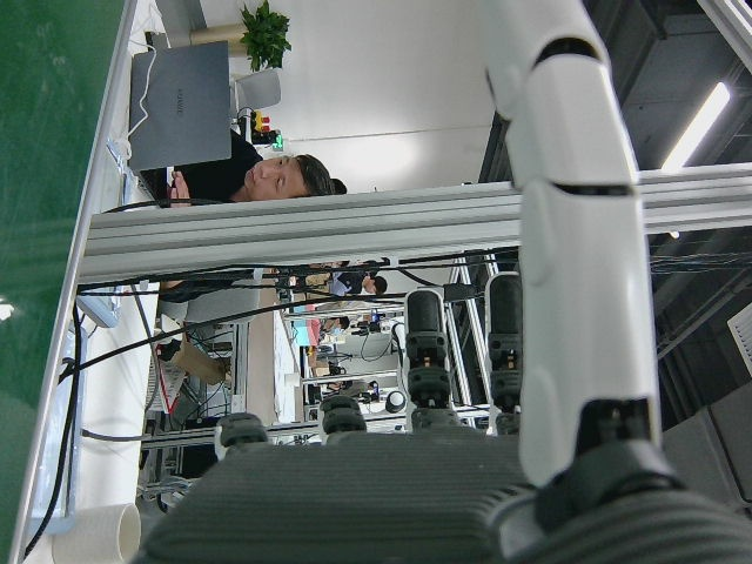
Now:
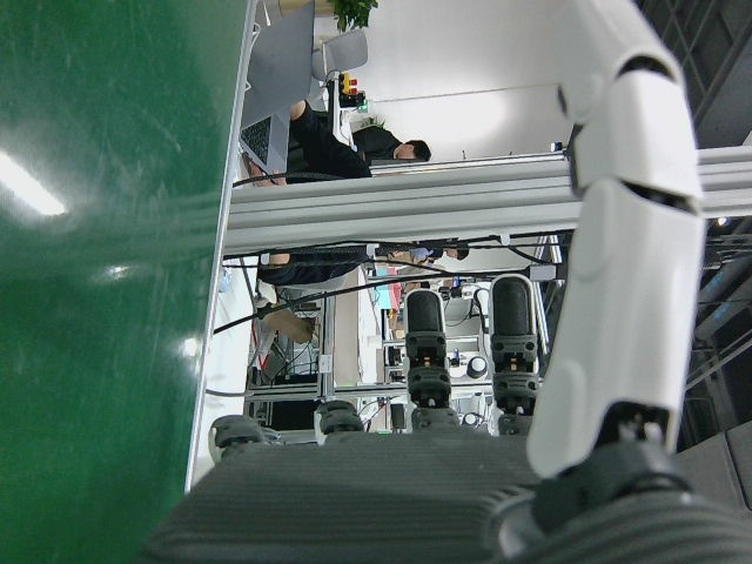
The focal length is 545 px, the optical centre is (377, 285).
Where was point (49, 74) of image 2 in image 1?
out of view
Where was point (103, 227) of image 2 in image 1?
out of view
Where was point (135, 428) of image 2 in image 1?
out of view
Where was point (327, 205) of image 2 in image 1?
[210, 228]
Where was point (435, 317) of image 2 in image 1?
moved
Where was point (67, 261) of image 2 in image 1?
out of view
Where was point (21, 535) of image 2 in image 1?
out of view
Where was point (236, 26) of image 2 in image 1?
[106, 42]
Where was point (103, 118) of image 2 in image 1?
out of view
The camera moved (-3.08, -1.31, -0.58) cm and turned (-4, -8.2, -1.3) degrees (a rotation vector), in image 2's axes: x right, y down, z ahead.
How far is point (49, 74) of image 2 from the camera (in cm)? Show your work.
Match in image 1: out of view, so can't triangulate
Depth ≈ 19.6 cm
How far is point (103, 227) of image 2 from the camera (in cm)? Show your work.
Match in image 1: out of view, so can't triangulate
Depth ≈ 22.8 cm
